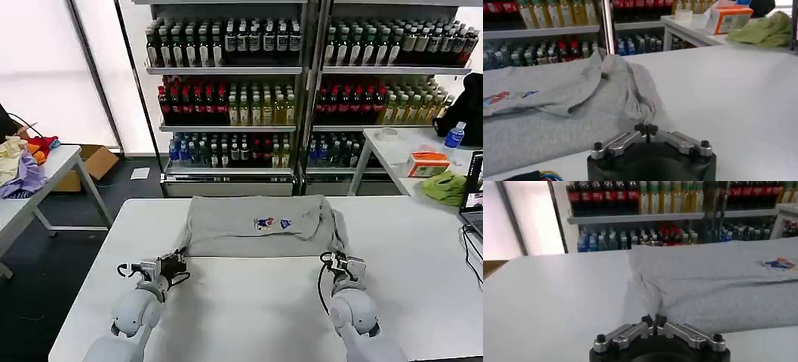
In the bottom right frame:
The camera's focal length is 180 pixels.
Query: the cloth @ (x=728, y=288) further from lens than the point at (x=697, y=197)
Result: No
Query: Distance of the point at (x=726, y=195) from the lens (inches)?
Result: 39.7in
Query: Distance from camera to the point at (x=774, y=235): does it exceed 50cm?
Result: Yes
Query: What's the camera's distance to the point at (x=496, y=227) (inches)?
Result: 66.8in
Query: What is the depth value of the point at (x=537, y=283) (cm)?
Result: 31.8cm
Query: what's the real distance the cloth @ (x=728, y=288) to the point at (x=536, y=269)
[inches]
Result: 14.4in
